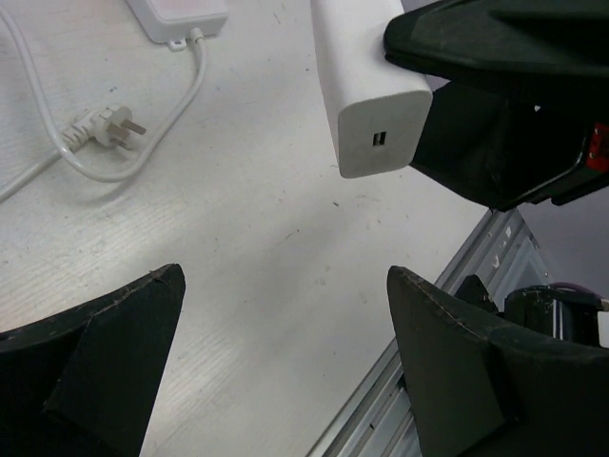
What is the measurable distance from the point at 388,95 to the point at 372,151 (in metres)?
0.030

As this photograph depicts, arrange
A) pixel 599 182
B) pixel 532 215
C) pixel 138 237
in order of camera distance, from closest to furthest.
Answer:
1. pixel 599 182
2. pixel 138 237
3. pixel 532 215

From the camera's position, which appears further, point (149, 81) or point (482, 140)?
point (149, 81)

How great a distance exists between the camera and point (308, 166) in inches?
15.72

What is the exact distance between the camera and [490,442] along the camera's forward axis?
74mm

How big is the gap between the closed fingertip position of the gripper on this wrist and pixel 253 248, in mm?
191

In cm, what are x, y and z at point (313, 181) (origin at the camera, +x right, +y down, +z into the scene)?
(1.7, -5.4, 39.7)

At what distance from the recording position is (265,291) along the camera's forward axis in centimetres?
33.2

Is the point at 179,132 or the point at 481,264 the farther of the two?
the point at 481,264

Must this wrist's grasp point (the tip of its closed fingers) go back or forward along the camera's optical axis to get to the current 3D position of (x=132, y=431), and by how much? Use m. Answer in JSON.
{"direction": "back", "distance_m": 0.042}

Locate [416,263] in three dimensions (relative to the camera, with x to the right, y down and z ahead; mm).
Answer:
(144, 38, 452)

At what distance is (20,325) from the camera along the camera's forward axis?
23.2cm

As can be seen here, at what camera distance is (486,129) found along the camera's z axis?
176 mm

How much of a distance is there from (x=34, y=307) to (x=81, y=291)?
28 mm

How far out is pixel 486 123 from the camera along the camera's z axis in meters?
0.176

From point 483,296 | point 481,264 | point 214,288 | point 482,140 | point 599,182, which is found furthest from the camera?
point 481,264

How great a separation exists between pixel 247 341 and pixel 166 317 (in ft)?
0.616

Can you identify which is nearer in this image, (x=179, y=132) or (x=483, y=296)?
(x=179, y=132)

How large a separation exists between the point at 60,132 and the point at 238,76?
7.00 inches

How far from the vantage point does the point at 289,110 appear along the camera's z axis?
405 mm

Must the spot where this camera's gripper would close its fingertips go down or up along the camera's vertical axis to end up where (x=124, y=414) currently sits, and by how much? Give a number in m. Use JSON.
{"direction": "down", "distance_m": 0.033}

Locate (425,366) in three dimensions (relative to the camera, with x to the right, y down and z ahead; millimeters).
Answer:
(36, 38, 105)

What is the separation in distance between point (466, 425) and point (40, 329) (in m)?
0.096

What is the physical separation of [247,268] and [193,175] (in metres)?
0.093

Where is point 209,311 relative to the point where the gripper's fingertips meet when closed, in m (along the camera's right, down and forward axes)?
(-0.065, 0.047, 0.151)

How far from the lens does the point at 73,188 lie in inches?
10.60

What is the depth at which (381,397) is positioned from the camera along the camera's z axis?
37.2 centimetres
